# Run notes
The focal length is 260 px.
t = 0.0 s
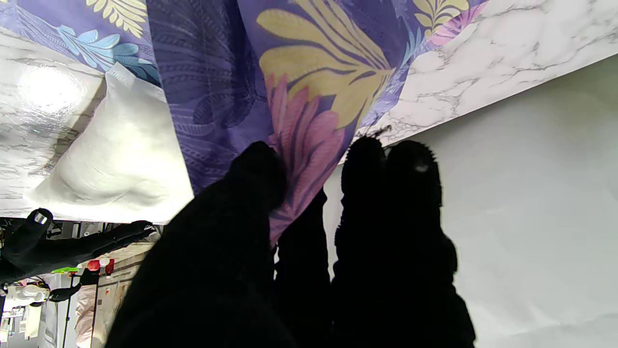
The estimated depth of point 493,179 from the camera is 45.0 cm.
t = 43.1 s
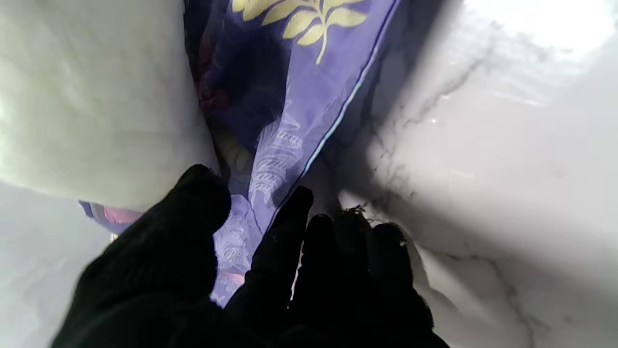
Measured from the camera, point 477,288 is 10.4 cm away.
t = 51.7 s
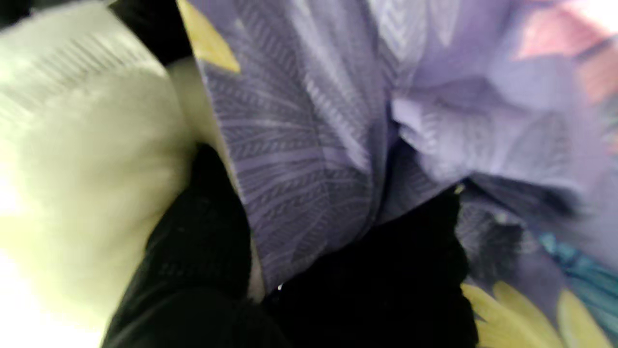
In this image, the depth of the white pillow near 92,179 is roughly 6.5 cm.
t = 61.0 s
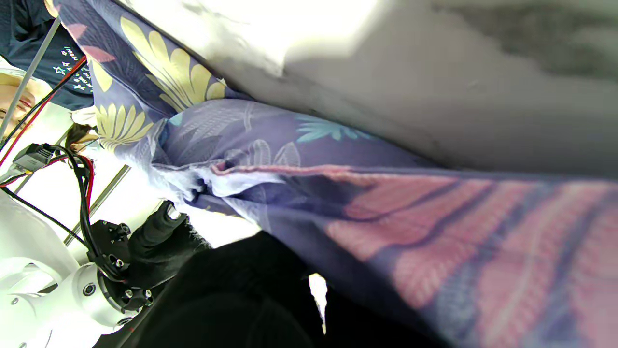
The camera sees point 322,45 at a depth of 8.0 cm.
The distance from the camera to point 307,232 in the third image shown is 7.4 cm.
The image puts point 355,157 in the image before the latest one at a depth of 7.5 cm.
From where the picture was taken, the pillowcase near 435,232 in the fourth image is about 5.8 cm away.
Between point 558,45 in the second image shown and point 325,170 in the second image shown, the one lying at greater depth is point 325,170 in the second image shown.
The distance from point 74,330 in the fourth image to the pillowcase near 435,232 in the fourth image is 36.6 cm.
